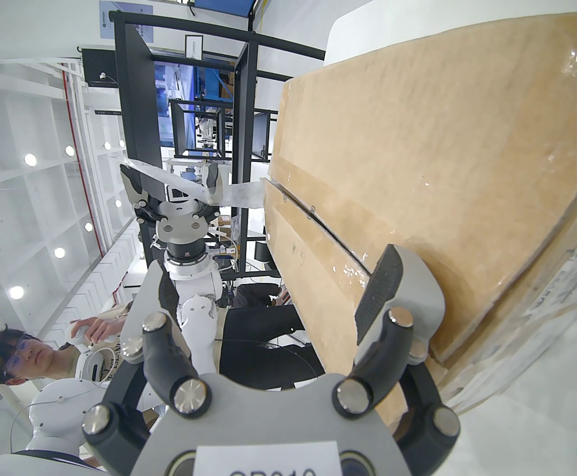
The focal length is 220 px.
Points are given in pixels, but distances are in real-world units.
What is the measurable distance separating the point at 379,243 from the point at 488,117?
0.237ft

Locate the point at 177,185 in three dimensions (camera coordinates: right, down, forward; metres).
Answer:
(-0.147, -0.066, 0.308)

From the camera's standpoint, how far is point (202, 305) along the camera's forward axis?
0.378m

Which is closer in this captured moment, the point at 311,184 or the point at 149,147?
the point at 311,184

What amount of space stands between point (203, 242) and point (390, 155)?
1.014 feet

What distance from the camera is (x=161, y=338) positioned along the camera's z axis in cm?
7.1

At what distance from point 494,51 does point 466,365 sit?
0.378ft

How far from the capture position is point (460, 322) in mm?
79

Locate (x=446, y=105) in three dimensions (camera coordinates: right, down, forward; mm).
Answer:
(70, -54, 87)

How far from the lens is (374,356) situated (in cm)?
6.5

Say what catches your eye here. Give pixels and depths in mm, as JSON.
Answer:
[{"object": "tape", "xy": [239, 191], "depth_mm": 320}]

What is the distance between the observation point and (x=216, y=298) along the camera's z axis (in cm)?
40.8

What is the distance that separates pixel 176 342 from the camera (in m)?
0.073

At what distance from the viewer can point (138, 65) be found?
1.866 ft

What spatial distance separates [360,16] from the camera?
0.359m

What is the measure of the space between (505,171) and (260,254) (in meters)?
1.415

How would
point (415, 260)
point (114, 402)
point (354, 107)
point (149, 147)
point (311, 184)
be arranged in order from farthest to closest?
1. point (149, 147)
2. point (311, 184)
3. point (354, 107)
4. point (415, 260)
5. point (114, 402)

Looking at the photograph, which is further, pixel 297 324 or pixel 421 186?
pixel 297 324
